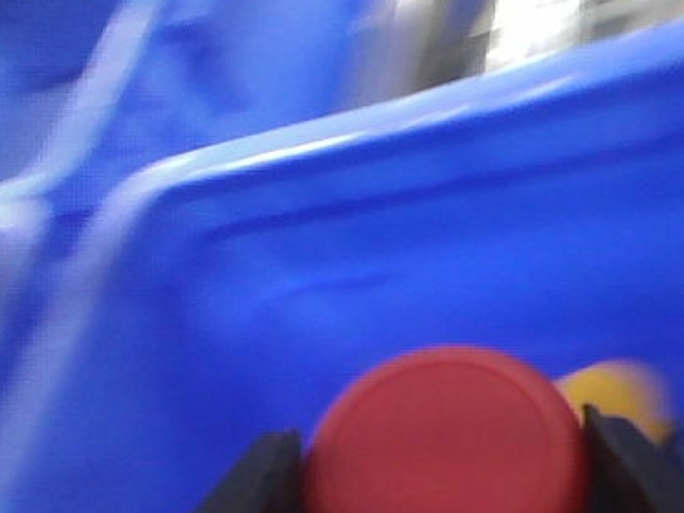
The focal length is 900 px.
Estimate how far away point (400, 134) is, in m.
0.29
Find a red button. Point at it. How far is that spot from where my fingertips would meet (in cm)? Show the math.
Where the fingertips would meet: pixel (444, 492), depth ~ 11.7 cm
Red button: pixel (444, 468), depth ~ 10.6 cm
Ahead = object depth - fingertip depth = 10.6 - 11.7 = -1.1 cm
Right of the fingertips ~ 0.0 cm
Down from the fingertips ~ -0.6 cm
Straight-line distance = sqrt(ahead**2 + right**2 + down**2) = sqrt((-1.1)**2 + 0.0**2 + (-0.6)**2) = 1.3 cm
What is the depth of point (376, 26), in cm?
60.2
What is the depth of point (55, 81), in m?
0.81
